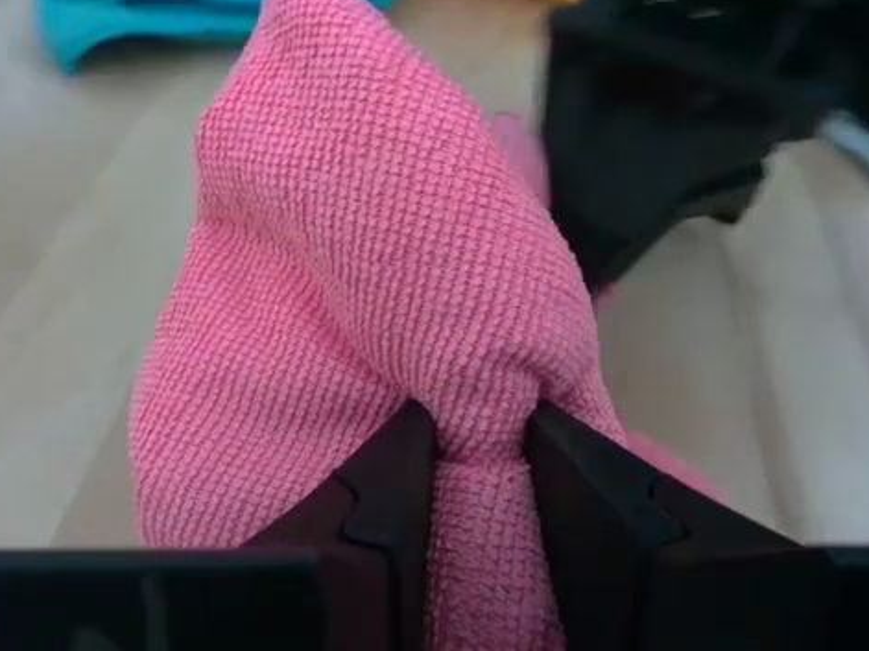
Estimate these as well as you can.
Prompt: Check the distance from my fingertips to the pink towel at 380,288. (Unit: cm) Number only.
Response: 3.2

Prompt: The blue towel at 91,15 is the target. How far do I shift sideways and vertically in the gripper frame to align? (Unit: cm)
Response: left: 15.3 and up: 9.3

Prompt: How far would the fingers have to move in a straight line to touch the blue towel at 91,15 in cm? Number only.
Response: 25.8

